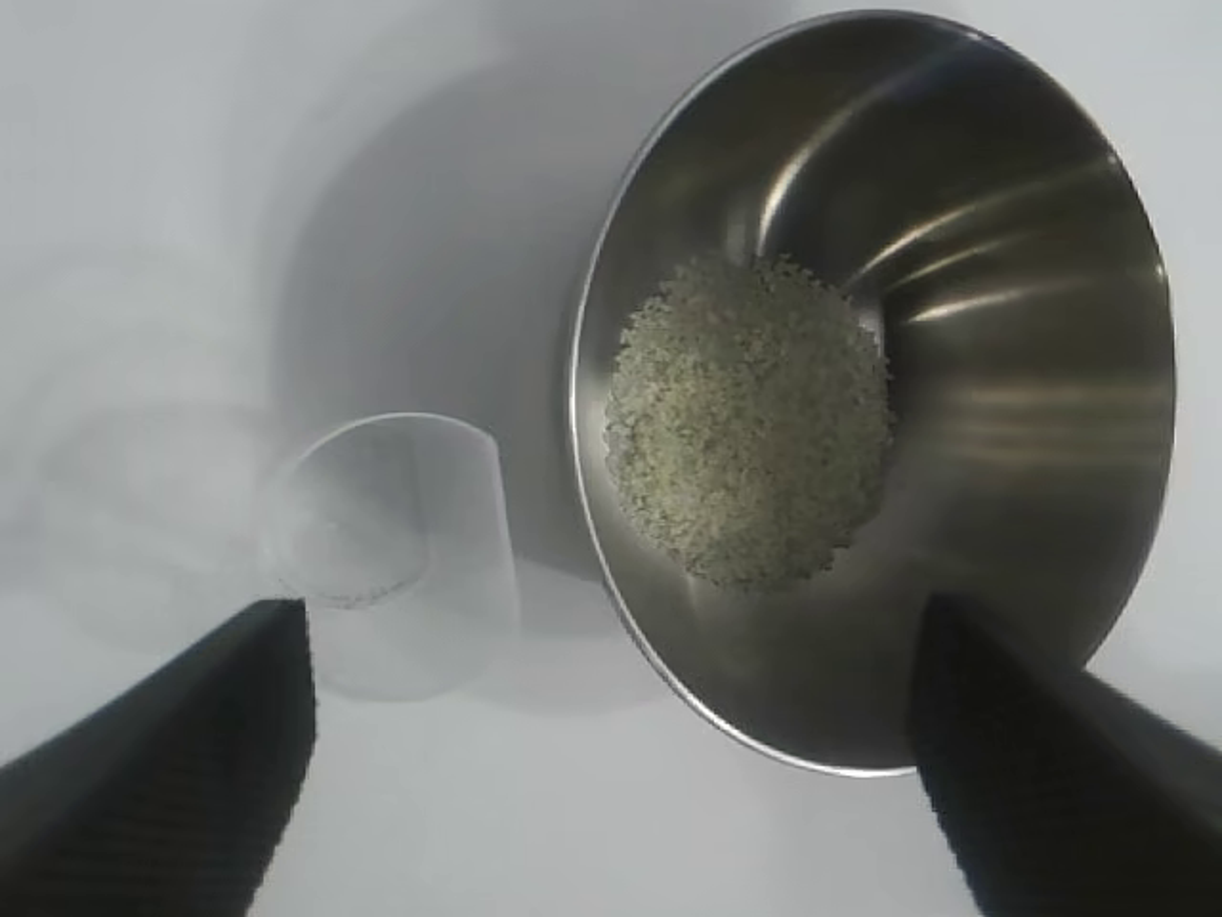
> More than 7in wide: is that true of the rice? Write 1 for yes and 0 for no.
0
> Compute the depth of the bowl near column 892, row 151 in camera coordinates. I need it in inches. No need to be exact.
About 13in.
> camera to the rice distance pls
I need it in inches. No need to be exact.
About 15in.
